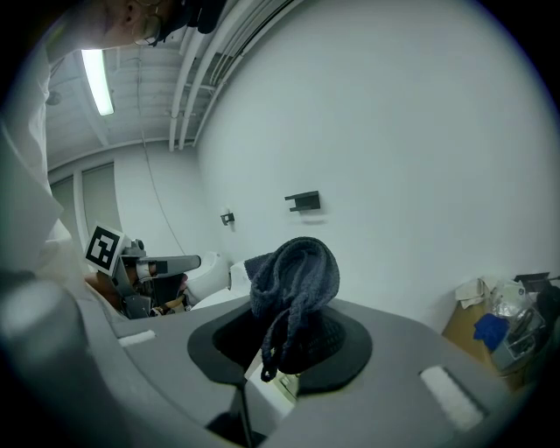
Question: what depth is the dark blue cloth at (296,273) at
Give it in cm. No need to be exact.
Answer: Its depth is about 9 centimetres.

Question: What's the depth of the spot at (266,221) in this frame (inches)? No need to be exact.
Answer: It's 43 inches away.

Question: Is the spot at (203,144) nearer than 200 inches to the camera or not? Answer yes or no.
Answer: yes

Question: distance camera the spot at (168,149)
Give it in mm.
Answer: Around 1799 millimetres.

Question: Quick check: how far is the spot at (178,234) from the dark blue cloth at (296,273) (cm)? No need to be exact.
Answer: I'd say 267 centimetres.

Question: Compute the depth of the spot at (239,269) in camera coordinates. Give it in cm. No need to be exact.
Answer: The spot at (239,269) sits about 104 centimetres away.

